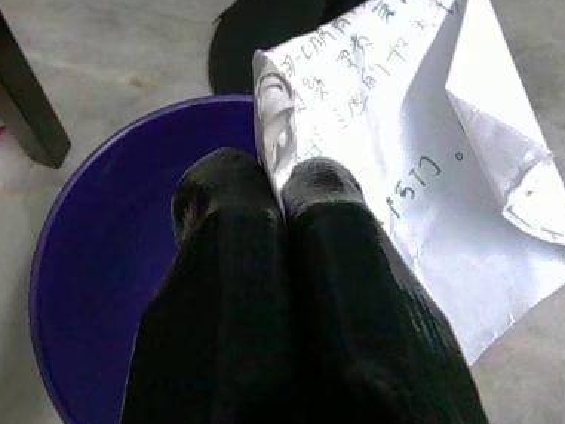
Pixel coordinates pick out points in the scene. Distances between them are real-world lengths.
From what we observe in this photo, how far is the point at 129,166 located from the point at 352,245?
15.38 inches

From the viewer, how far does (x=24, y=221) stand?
26.89 inches

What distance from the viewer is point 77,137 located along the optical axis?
716 mm

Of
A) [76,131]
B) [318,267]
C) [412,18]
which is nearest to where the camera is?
[318,267]

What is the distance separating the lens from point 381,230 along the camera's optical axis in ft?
0.240

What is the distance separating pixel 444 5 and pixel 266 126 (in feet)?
0.148

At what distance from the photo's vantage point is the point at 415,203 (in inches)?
4.89

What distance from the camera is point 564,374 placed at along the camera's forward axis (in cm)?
71.4

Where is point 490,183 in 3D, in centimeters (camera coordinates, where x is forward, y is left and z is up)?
(12.0, -4.0, 0.6)

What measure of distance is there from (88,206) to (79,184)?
2.8 cm

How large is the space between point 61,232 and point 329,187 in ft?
1.129

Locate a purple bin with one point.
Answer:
[101, 294]

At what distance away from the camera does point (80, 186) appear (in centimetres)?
39.5

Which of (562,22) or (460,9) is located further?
(562,22)

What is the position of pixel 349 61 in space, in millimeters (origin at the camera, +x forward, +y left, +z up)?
(117, -13, 30)

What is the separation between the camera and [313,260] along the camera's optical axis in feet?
0.225

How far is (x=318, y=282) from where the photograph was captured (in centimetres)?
6.6

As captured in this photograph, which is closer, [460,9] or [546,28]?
[460,9]
